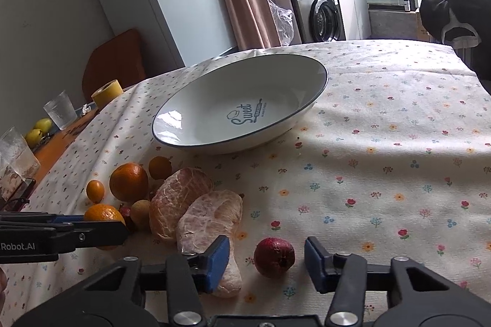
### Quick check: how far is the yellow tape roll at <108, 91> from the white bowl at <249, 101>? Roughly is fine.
~43 cm

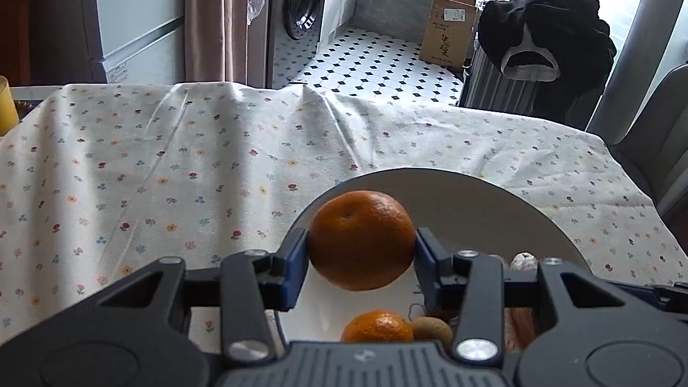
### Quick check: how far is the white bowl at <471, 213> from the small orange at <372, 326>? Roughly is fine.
~13 cm

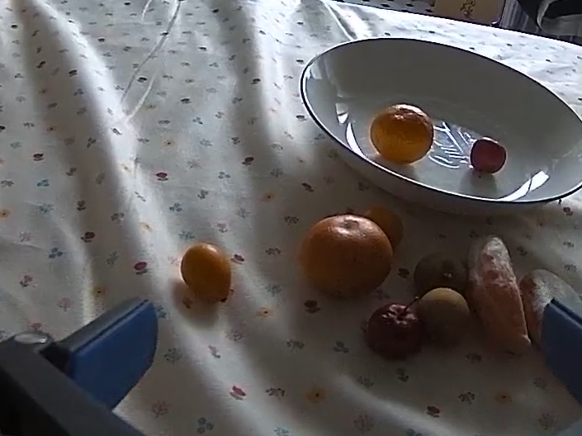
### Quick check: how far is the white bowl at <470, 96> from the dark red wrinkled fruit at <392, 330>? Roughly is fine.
~25 cm

